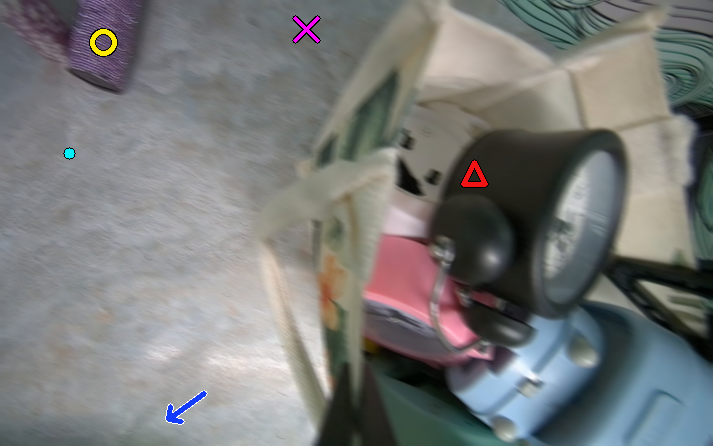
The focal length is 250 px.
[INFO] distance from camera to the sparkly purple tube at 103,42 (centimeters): 22.5
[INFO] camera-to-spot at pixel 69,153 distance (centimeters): 24.0
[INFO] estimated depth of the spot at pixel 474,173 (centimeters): 11.5
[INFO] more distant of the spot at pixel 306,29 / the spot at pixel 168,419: spot at pixel 306,29
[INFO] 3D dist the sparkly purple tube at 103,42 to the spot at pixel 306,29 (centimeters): 20.5
